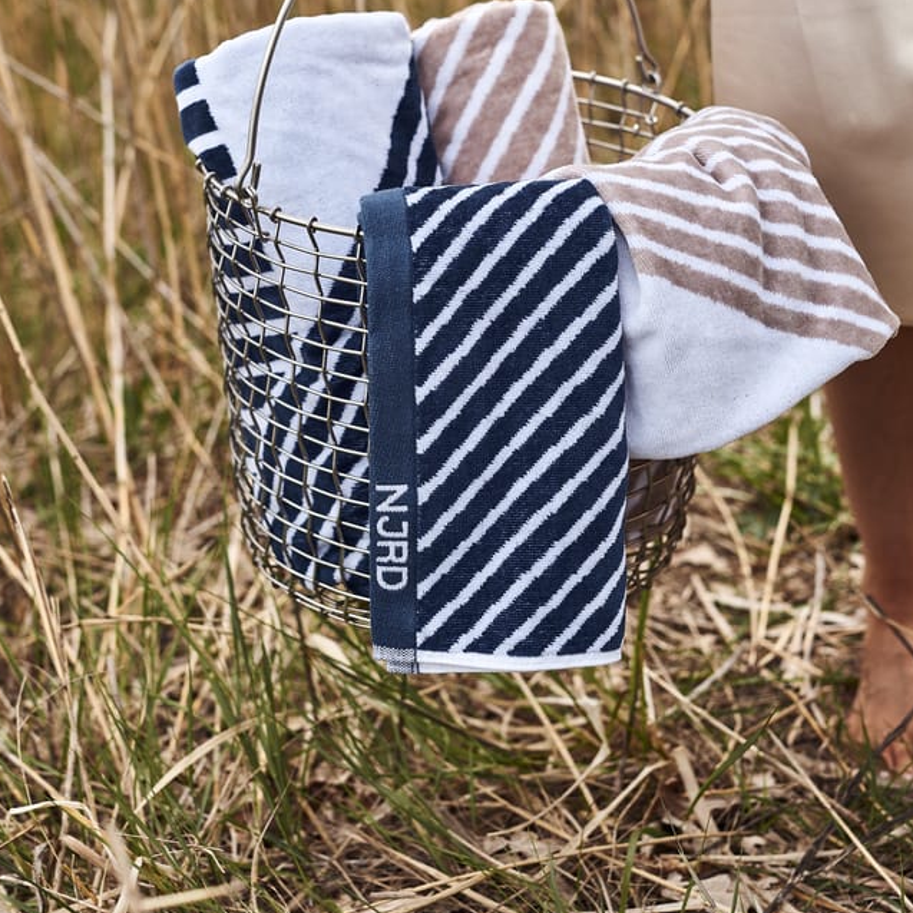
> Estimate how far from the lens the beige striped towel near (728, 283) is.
1.78 m
